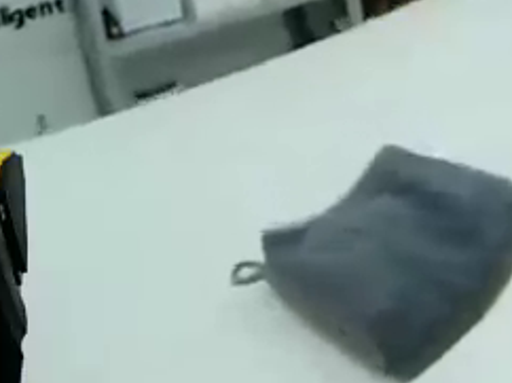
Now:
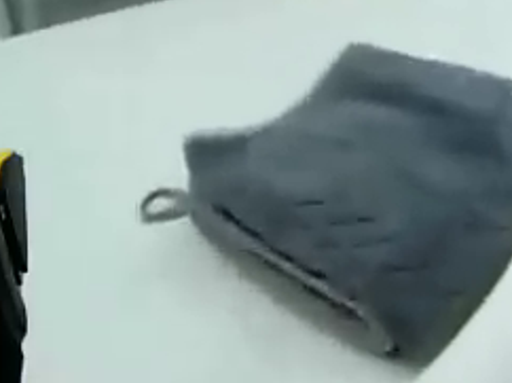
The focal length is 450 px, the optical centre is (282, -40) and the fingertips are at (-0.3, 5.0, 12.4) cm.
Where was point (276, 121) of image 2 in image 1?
[325, 214]
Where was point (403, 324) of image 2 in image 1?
[395, 352]
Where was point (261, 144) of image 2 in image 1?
[314, 234]
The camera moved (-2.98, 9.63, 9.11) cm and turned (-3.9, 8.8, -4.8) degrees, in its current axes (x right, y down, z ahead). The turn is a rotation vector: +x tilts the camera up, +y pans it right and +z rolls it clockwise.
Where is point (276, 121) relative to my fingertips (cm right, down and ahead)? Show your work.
Match in image 1: (325, 214)
Lens distortion: too large to triangulate
Depth ≈ 27.1 cm
Right of the camera ≈ -0.4 cm
Down from the camera ≈ 10.2 cm
Offset = (right, down, depth) - fingertips = (-0.4, 10.2, 27.1) - (-0.3, 5.0, 12.4) = (-0.1, 5.2, 14.7) cm
Between the fingers? no
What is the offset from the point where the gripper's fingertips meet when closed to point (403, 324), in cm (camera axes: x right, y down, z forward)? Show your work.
Match in image 1: (395, 352)
Lens distortion: significant, but it mostly cancels in the depth
Corrected for the turn = (395, 352) rotated by (3.9, -8.8, 4.8) degrees = (290, 299)
Shift in x = 290 - 403 = -113 px
Pixels from centre = 290 - 282 = 8 px
Depth = (focal length * move right - pixels from centre * move ahead) / shift = (450 * (-2.98) - 8 * 9.11) / (-113) = (-1341 - 72.88) / (-113) = -1413.88 / (-113) = 12.5 cm
Right of the camera ≈ 4.6 cm
Down from the camera ≈ 13.9 cm
Offset = (right, down, depth) - fingertips = (4.6, 13.9, 12.5) - (-0.3, 5.0, 12.4) = (4.9, 8.9, 0.1) cm
Between the fingers? no
